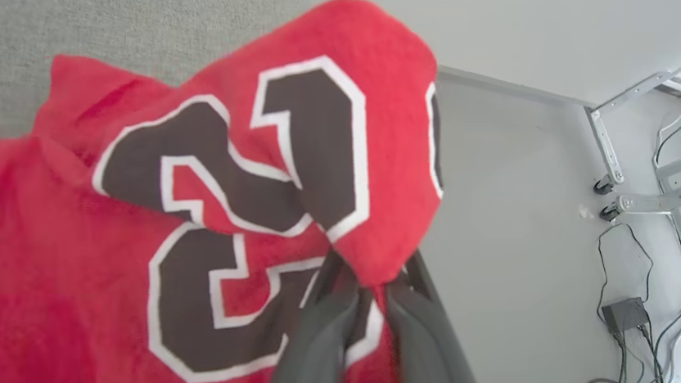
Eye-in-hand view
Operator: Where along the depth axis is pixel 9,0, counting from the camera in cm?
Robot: 22.9
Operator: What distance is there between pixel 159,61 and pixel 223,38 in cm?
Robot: 4.9
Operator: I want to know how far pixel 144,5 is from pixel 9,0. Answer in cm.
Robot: 7.3
